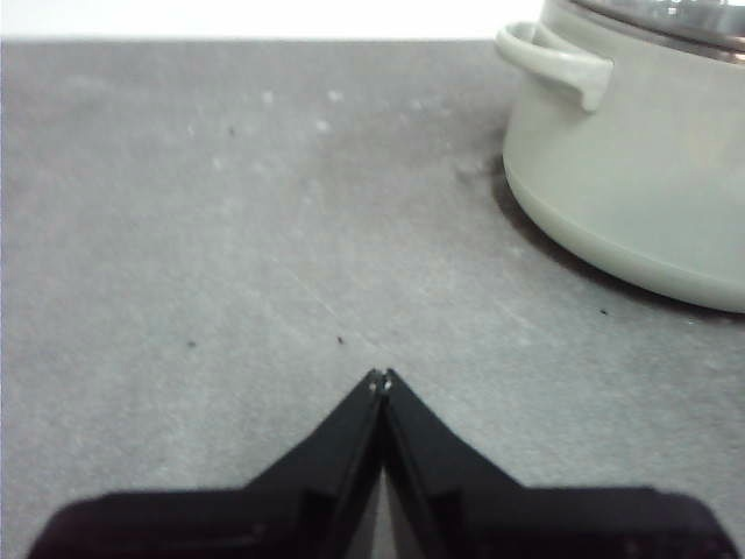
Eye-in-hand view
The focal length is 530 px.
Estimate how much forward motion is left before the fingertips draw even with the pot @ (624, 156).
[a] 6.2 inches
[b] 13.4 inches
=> [a] 6.2 inches
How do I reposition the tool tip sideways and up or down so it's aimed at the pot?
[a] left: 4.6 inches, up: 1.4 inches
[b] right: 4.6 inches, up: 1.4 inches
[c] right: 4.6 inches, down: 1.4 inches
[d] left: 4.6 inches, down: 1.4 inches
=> [b] right: 4.6 inches, up: 1.4 inches
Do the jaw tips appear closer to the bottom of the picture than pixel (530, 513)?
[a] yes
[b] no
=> [b] no
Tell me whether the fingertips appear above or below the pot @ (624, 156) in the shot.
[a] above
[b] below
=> [b] below
